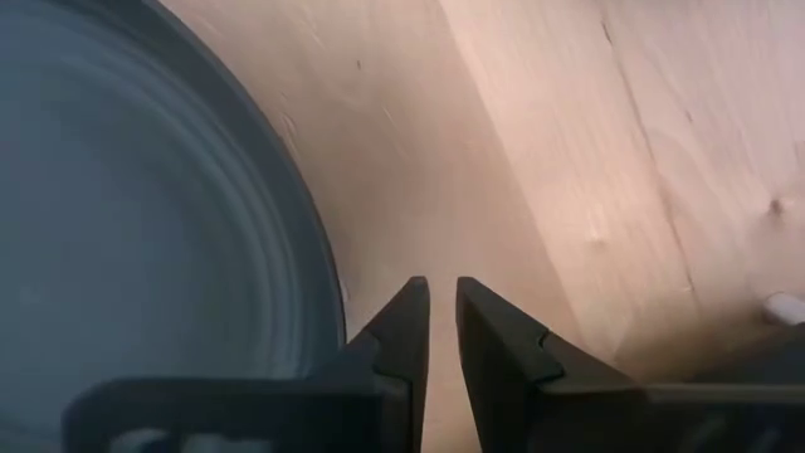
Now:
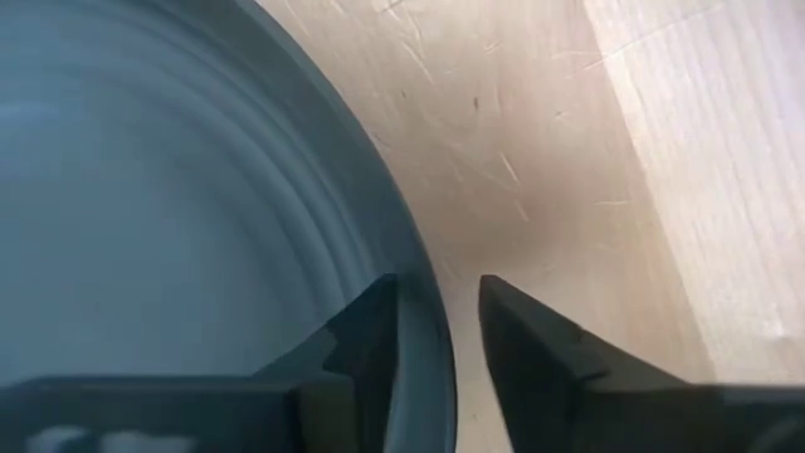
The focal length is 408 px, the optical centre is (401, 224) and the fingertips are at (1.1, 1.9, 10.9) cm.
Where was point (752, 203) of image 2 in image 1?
[567, 138]
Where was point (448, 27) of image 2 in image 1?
[335, 7]
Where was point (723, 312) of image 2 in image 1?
[557, 224]
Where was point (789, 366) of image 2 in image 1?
[604, 263]
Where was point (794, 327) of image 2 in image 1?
[604, 232]
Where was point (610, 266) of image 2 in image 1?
[470, 191]
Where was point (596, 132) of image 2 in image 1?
[453, 87]
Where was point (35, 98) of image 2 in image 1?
out of view
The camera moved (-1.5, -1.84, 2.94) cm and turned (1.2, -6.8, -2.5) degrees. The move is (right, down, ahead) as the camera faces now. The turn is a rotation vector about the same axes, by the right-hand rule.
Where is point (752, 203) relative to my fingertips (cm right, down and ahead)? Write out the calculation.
Match in image 1: (567, 138)
Lens distortion: small
With the camera's turn undone = (567, 138) rotated by (-1.2, 6.8, 2.5) degrees = (629, 151)
Disparity in x = 629 - 752 = -123 px
Pixels from centre = 629 - 401 = 228 px
Depth = (focal length · move right - pixels from centre · move ahead) / disparity = (408 · (-1.5) - 228 · 2.94) / (-123) = (-612 - 670.32) / (-123) = -1282.32 / (-123) = 10.4 cm
Right of the camera ≈ 9.1 cm
Down from the camera ≈ -0.5 cm
From the fingertips = (right, down, depth) - fingertips = (9.1, -0.5, 10.4) - (1.1, 1.9, 10.9) = (8.0, -2.4, -0.5) cm
Between the fingers? no
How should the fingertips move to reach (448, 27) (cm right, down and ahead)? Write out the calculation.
Match in image 1: (335, 7)
Lens distortion: small
With the camera's turn undone = (335, 7) rotated by (-1.2, 6.8, 2.5) degrees = (394, 19)
Disparity in x = 394 - 448 = -54 px
Pixels from centre = 394 - 401 = -7 px
Depth = (focal length · move right - pixels from centre · move ahead) / disparity = (408 · (-1.5) - (-7) · 2.94) / (-54) = (-612 - (-20.58)) / (-54) = -591.42 / (-54) = 11.0 cm
Right of the camera = (x - centre x) · depth / focal length = (448 - 401) · 11.0 / 408 = 1.3 cm
Down from the camera = (y - centre y) · depth / focal length = (27 - 224) · 11.0 / 408 = -5.3 cm
From the fingertips = (right, down, depth) - fingertips = (1.3, -5.3, 11.0) - (1.1, 1.9, 10.9) = (0.2, -7.2, 0.1) cm
Between the fingers? no
